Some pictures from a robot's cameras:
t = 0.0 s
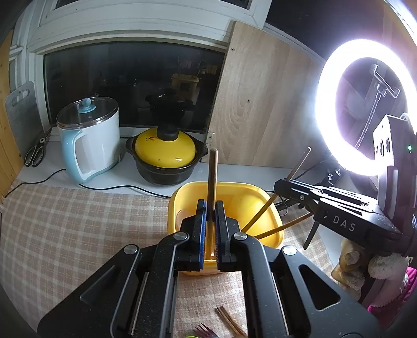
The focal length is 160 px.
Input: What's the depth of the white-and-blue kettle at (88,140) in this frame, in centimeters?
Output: 26.2
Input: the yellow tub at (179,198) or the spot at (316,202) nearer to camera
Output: spot at (316,202)
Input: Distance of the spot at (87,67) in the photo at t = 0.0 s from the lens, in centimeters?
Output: 31.1
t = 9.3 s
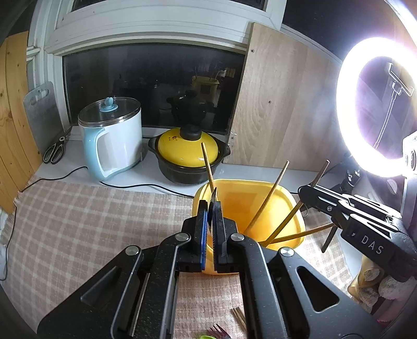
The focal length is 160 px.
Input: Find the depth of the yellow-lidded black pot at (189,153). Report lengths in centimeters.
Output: 33.3
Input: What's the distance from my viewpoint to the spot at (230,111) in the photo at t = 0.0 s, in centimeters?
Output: 40.3
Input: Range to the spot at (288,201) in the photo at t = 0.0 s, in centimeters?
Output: 33.8
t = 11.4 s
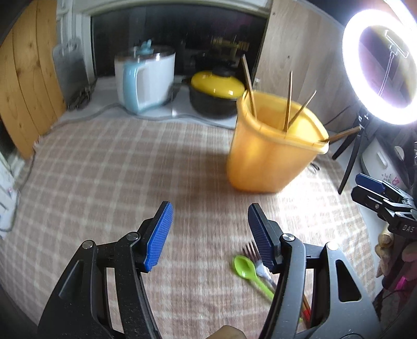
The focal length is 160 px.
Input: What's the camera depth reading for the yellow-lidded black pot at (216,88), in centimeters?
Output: 34.4
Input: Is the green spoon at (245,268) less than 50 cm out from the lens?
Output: Yes
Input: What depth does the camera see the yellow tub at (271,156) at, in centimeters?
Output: 19.7
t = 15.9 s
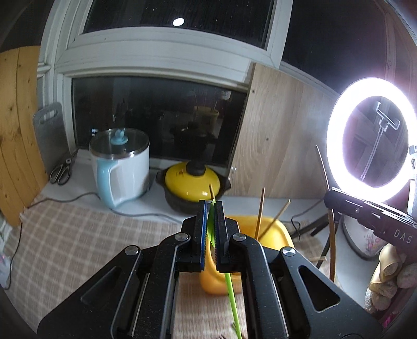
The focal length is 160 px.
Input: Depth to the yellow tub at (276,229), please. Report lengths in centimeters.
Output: 25.5
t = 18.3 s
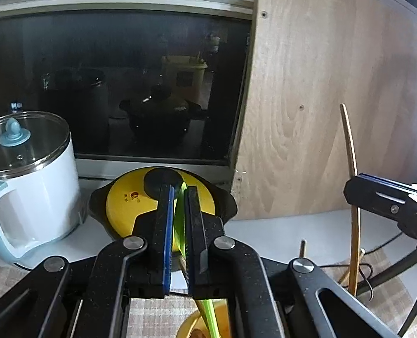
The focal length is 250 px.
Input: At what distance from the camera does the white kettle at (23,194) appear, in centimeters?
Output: 24.1
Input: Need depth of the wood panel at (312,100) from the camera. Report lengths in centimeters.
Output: 35.0
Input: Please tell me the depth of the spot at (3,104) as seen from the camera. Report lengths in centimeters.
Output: 36.4
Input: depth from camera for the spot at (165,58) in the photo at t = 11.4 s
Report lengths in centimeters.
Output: 31.5
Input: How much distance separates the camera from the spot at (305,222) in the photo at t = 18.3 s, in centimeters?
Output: 45.4
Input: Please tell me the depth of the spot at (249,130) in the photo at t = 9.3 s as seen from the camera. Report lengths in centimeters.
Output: 42.7
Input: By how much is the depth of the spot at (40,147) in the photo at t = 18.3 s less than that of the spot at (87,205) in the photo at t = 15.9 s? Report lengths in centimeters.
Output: 6.4
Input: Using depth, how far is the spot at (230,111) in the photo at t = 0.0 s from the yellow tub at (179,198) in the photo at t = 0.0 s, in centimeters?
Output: 29.1
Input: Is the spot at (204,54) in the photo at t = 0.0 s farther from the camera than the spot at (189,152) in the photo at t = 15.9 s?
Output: No
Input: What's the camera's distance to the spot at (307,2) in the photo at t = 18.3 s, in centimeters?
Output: 27.6
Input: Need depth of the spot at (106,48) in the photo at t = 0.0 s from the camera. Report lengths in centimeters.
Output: 29.2
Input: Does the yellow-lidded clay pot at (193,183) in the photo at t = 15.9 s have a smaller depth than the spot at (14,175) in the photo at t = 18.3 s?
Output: No
